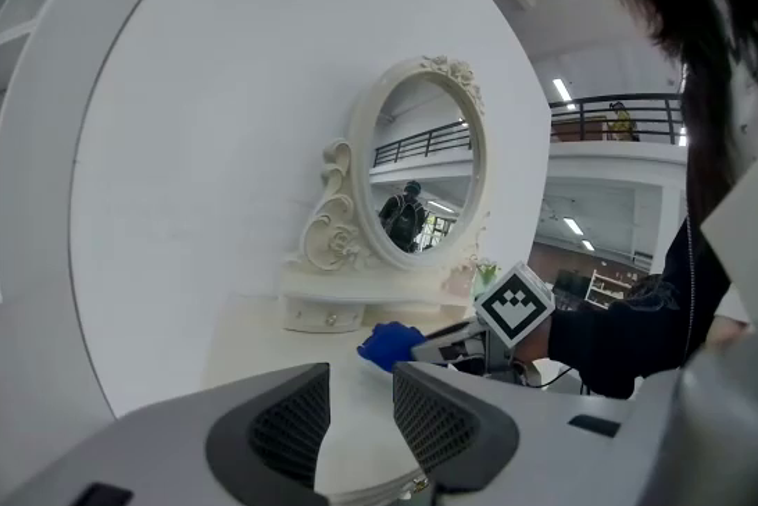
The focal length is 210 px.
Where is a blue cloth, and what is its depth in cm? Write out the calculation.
Position in the image: (392, 339)
Opposite edges: (376, 365), (404, 325)
Size in the image = sqrt((404 - 376)^2 + (365 - 325)^2) = 49 px
Physical size ≈ 7.3 cm
Depth = focal length * physical size / size in the image = 210 * 7.3 / 49 = 31.3 cm
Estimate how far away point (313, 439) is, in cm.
8.7
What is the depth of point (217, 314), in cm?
47.9
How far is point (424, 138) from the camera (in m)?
0.59
